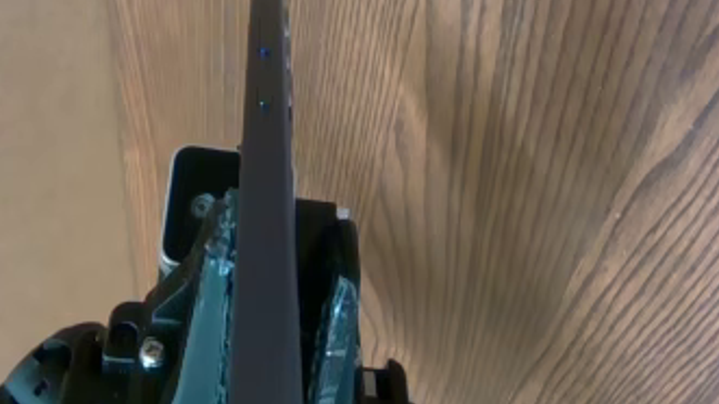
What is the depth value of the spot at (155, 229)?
63.2 cm or so.
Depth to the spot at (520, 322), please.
The camera is 40.8 cm from the spot at (520, 322).
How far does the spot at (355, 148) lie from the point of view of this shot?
42.2 cm or so.
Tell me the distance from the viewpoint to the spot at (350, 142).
About 42.3 cm.
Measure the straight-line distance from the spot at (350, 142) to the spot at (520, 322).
Somewhere around 14.2 cm.
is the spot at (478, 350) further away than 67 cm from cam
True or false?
False.
